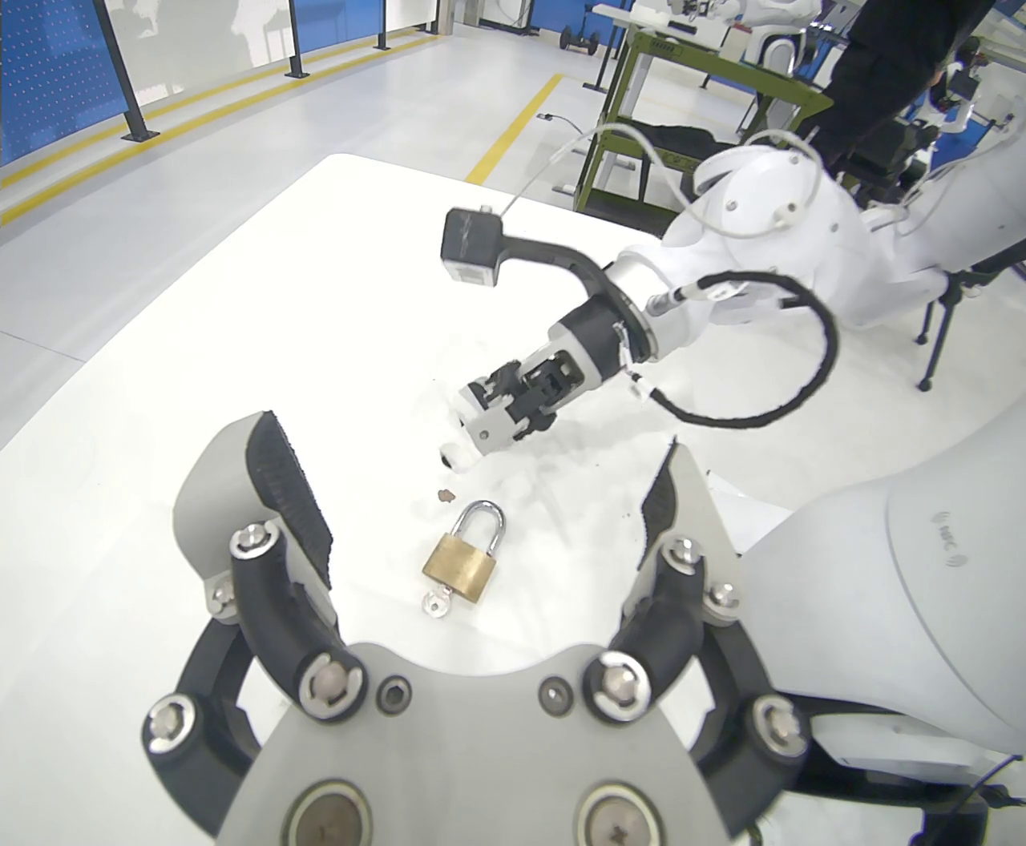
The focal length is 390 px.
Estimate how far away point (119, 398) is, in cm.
31.4
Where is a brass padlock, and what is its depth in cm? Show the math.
Location: (461, 568)
Edge pixels: (435, 616), (490, 501)
Apparent span = √((490 − 435)² + (616 − 501)²) = 127 px
Real span ≈ 9.6 cm
Distance = focal length × real span ÷ apparent span = 390 × 9.6 ÷ 127 = 29.5 cm
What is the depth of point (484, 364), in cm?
41.0
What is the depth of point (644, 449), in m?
0.38
